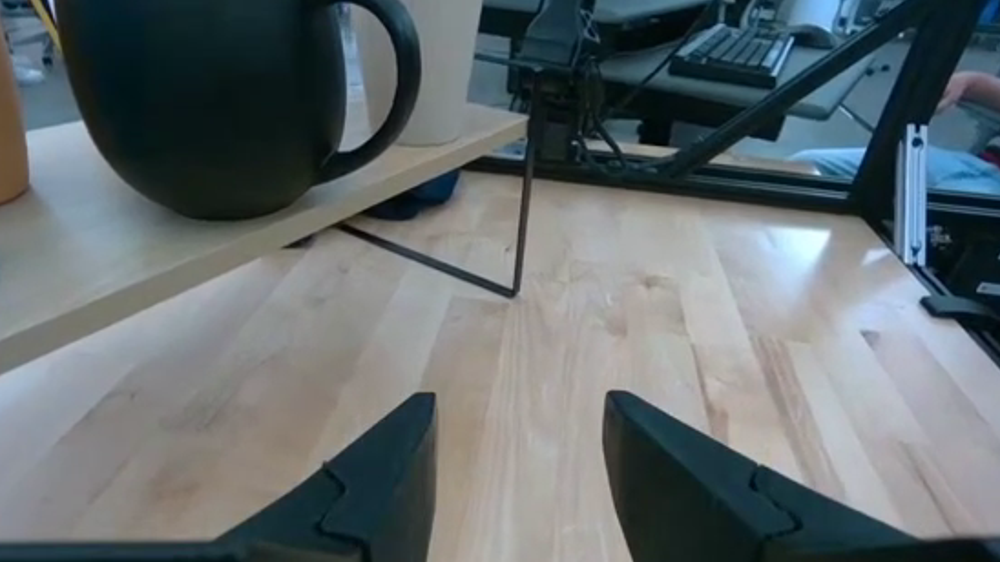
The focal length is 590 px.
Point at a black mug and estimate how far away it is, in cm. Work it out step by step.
Position in the image: (207, 77)
Endpoints: (77, 102), (415, 102)
Size in pixels = 415 - 77 = 338 px
Real size ≈ 12.3 cm
Depth = focal length × real size / size in pixels = 590 × 12.3 / 338 = 21.5 cm
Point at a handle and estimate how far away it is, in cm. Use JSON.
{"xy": [395, 20], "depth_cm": 21.3}
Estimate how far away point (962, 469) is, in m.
0.357
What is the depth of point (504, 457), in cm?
34.8
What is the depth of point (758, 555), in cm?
6.0
